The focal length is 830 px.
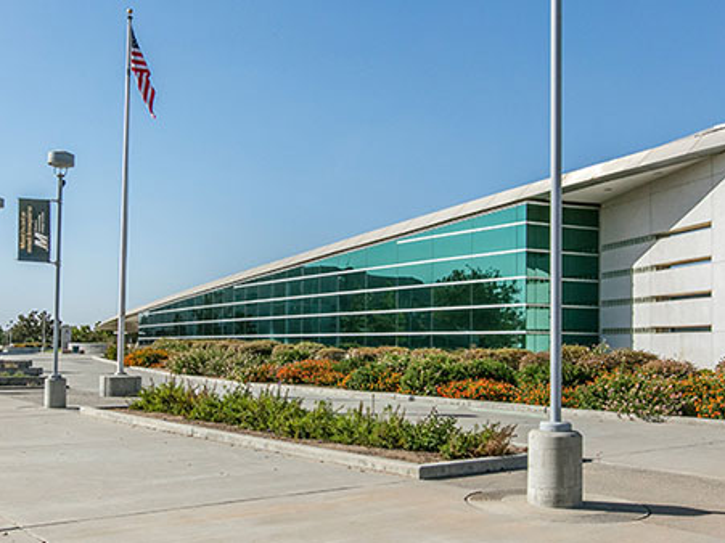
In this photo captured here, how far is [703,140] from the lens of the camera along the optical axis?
26.6 meters

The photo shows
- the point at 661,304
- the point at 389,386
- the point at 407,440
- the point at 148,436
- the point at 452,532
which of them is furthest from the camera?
the point at 661,304

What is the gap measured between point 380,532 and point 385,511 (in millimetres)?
878

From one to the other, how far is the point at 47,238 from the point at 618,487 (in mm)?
15968

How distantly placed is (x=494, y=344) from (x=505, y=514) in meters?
24.2

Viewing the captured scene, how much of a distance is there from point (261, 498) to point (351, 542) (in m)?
2.16

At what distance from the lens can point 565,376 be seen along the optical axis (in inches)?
777

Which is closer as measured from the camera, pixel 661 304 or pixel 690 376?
pixel 690 376

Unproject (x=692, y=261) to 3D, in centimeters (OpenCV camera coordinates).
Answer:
(1146, -36, 2829)

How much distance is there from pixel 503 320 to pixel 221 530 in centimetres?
2520

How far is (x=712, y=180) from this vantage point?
88.3 feet

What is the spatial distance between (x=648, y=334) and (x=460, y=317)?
7.41m

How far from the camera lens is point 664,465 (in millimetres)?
11007

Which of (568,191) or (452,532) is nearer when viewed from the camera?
(452,532)

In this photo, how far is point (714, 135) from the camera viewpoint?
26.4 m

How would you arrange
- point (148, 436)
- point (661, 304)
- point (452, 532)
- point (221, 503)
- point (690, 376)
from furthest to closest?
point (661, 304)
point (690, 376)
point (148, 436)
point (221, 503)
point (452, 532)

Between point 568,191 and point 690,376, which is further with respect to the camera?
point 568,191

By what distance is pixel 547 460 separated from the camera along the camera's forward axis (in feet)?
25.8

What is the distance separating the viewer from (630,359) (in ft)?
71.3

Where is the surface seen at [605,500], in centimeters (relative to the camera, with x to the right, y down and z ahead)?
(251, 237, 844)

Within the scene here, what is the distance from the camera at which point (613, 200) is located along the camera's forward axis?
3222 centimetres

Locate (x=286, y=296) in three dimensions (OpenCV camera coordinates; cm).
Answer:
(-424, 141, 4703)

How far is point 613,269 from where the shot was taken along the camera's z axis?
3204 centimetres
